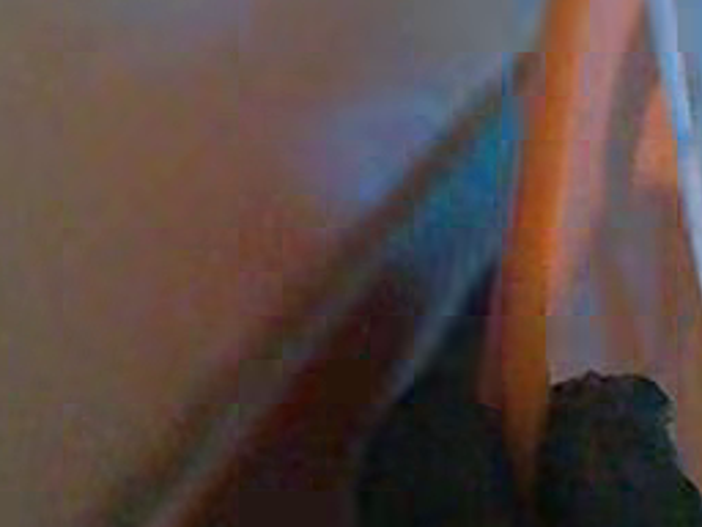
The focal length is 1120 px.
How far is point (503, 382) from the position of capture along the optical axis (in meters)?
0.088

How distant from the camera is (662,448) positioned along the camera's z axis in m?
0.080

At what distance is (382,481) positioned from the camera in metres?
0.076

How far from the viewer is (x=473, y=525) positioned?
7.2 centimetres

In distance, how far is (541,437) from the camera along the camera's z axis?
85 mm

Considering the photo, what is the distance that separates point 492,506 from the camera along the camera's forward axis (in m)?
0.074

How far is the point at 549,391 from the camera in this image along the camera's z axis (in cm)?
8.8
